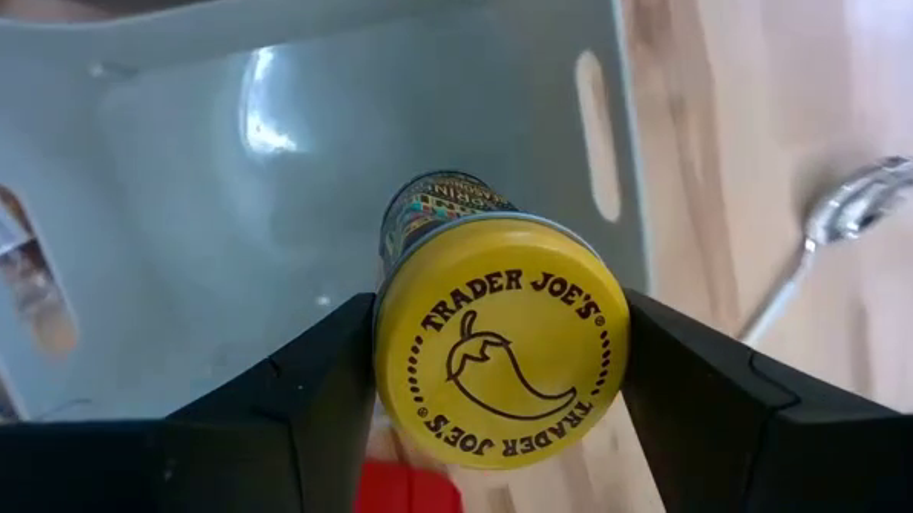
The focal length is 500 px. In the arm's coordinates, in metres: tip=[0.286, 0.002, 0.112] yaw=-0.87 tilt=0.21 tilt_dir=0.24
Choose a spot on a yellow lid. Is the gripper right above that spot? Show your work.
Yellow lid: at (501, 330)
Where the gripper would land: (504, 317)
Offset right in the picture: about -0.005 m
Offset up in the picture: about 0.005 m (measured parallel to the ground, though from here the point appears below the landing spot)
Picture right, in the arm's axes = (cos(yaw), sin(yaw)) = (cos(-0.87), sin(-0.87)) = (0.645, -0.764)
Picture up, in the arm's axes = (-sin(yaw), cos(yaw)) = (0.764, 0.645)
Move = offset right * picture right + offset up * picture up = -0.005 * (0.645, -0.764) + 0.005 * (0.764, 0.645) = (0.001, 0.007) m
Target = tip + move = (0.286, 0.002) + (0.001, 0.007) = (0.287, 0.009) m
Distance to move = sqrt(0.001^2 + 0.007^2) = 0.007 m
Lined up (within 0.02 m)? 0.007 < 0.02, so yes
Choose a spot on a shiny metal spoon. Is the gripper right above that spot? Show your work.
Shiny metal spoon: at (869, 196)
Where the gripper would land: (504, 317)
Offset right in the picture: about 0.218 m
Offset up in the picture: about 0.011 m
Picture right, in the arm's axes = (cos(yaw), sin(yaw)) = (cos(-0.87), sin(-0.87)) = (0.645, -0.764)
Picture up, in the arm's axes = (-sin(yaw), cos(yaw)) = (0.764, 0.645)
Move = offset right * picture right + offset up * picture up = 0.218 * (0.645, -0.764) + 0.011 * (0.764, 0.645) = (0.149, -0.159) m
Target = tip + move = (0.286, 0.002) + (0.149, -0.159) = (0.435, -0.157) m
Distance to move = sqrt(0.149^2 + (-0.159)^2) = 0.218 m
Lined up (within 0.02 m)? 0.218 >= 0.02, so no
